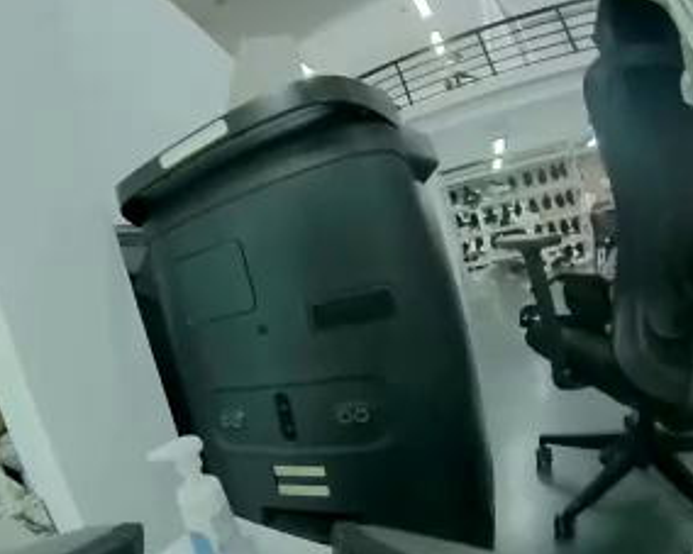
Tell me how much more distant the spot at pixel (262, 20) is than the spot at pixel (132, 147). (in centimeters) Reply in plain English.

Around 359.9 centimetres, I think.

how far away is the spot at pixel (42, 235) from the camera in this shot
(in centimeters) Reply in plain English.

Roughly 43.6 centimetres.

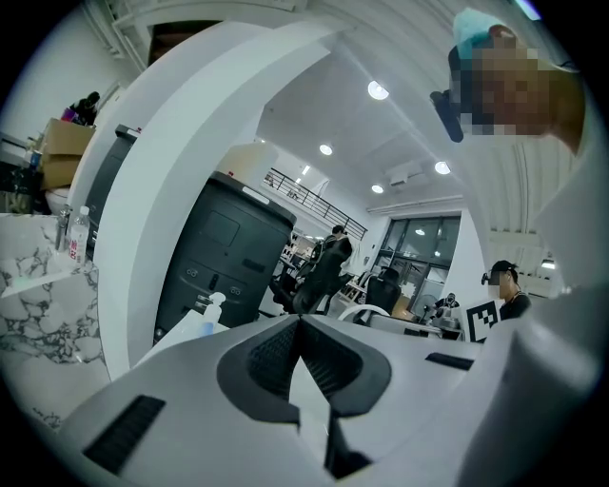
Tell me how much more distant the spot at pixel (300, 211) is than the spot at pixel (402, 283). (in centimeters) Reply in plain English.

Around 161.7 centimetres, I think.

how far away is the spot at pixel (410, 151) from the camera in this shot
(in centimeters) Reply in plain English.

Roughly 349.3 centimetres.

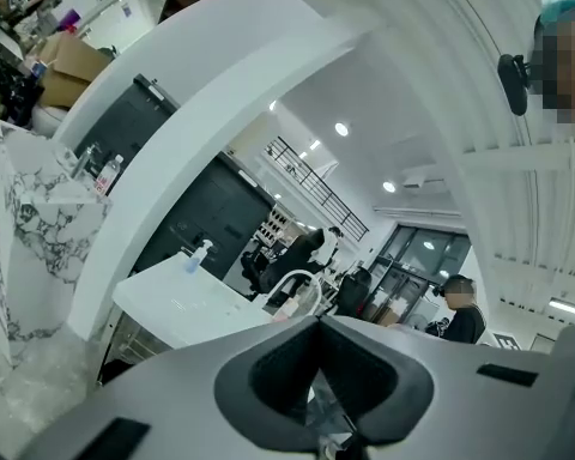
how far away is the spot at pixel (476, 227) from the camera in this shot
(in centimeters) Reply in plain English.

Roughly 141.0 centimetres.

